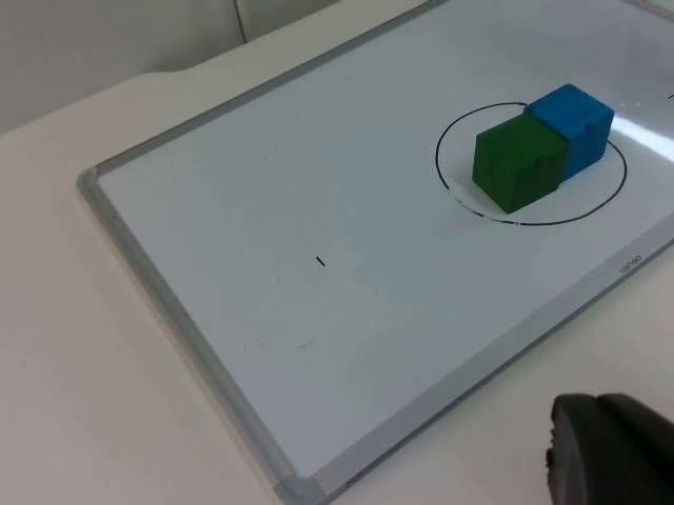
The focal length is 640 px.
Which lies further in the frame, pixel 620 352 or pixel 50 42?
pixel 50 42

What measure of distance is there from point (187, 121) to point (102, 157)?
0.09 m

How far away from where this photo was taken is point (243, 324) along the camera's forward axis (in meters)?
0.48

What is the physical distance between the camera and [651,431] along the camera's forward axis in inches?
3.96

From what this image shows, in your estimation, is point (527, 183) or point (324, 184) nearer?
point (527, 183)

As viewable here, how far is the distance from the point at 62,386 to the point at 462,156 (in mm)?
368

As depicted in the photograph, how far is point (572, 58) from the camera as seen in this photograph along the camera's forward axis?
63.9 centimetres

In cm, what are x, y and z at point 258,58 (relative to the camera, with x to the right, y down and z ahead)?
(-9.0, -22.6, 71.2)

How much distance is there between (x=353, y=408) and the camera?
42.2 centimetres

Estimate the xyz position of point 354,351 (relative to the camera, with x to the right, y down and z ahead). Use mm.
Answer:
(10, 61, 449)

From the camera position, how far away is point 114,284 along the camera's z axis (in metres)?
0.52

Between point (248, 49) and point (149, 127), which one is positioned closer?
point (149, 127)

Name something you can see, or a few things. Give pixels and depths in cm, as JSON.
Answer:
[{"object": "blue cube", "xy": [574, 124], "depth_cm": 49.9}, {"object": "green cube", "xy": [516, 160], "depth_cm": 48.3}]

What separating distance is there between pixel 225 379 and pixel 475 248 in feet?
0.69

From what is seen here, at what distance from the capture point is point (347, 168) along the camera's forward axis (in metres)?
0.57

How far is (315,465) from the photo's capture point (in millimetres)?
400

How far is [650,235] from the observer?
1.600ft

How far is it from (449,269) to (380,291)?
55 mm
